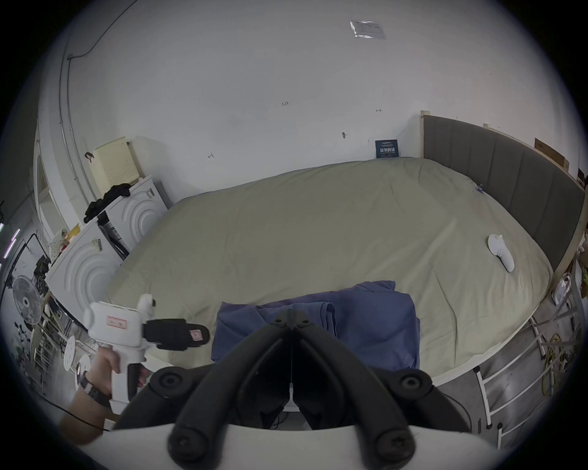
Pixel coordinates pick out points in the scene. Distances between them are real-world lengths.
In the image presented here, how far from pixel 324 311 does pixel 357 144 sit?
1143 millimetres

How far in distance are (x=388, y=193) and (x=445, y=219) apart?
0.836ft

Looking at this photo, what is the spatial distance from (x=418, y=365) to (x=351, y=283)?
9.09 inches

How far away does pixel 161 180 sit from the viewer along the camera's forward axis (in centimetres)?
127.7

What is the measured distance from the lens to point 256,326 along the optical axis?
292mm

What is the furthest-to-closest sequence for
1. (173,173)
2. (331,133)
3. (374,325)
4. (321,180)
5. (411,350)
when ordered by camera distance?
(173,173) → (331,133) → (321,180) → (374,325) → (411,350)

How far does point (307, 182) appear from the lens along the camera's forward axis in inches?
34.65

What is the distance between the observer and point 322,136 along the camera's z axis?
40.76 inches

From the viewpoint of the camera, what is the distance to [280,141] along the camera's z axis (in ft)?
3.522

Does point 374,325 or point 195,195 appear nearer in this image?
point 374,325

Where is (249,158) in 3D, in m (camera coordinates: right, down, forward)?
(-0.325, -0.553, 1.156)

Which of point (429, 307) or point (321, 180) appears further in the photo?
point (321, 180)

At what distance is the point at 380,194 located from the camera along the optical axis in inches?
24.93

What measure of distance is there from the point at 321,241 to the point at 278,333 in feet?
1.427

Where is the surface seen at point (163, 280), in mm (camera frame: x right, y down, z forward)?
(-490, 167, 519)

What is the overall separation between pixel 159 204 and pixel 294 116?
1.304 m

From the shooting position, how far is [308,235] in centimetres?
53.8

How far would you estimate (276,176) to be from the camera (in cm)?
110.2

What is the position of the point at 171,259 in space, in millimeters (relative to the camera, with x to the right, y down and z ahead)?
(-519, 99, 615)

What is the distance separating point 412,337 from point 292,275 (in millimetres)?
303

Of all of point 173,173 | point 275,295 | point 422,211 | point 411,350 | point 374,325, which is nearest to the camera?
point 411,350

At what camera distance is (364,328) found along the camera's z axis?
0.818 feet

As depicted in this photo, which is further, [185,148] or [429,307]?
[185,148]
